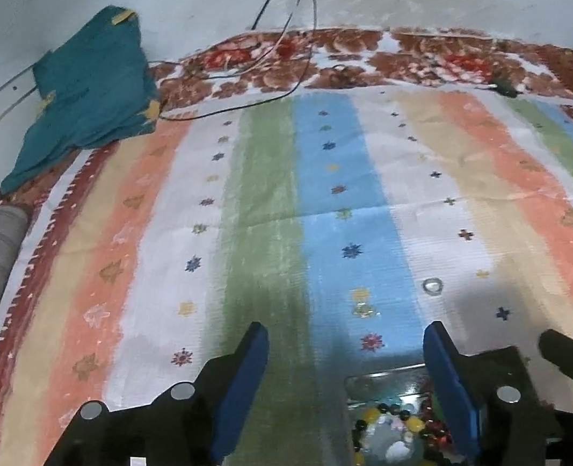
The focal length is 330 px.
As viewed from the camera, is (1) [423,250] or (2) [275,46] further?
(2) [275,46]

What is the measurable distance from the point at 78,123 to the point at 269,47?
22.64 inches

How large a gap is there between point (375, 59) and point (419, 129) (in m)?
0.364

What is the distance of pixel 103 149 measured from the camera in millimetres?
668

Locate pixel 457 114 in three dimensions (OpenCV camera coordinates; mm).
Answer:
(342, -252, 583)

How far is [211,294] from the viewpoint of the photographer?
1.156ft

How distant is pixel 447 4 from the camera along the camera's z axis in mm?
766

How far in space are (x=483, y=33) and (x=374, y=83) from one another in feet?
1.762

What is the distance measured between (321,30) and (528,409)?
1.036m

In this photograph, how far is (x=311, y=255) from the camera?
1.237 ft

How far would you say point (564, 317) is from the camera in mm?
256

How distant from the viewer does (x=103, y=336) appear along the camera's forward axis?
1.078 feet

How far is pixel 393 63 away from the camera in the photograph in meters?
0.766

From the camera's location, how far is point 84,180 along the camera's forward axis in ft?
1.923

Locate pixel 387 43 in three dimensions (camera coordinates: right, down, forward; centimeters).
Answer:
(26.5, -54.8, 80.4)

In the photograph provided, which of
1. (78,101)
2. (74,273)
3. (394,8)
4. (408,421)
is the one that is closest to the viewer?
(408,421)

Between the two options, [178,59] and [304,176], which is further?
[178,59]

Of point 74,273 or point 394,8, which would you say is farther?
point 394,8

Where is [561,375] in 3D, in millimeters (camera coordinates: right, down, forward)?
(257, 138, 211)

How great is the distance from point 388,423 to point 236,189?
37.0 centimetres

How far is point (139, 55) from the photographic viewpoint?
2.779ft

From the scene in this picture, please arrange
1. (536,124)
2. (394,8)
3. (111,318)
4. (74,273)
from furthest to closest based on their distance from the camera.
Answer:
(394,8) > (536,124) > (74,273) > (111,318)

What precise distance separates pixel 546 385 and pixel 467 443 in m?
0.264
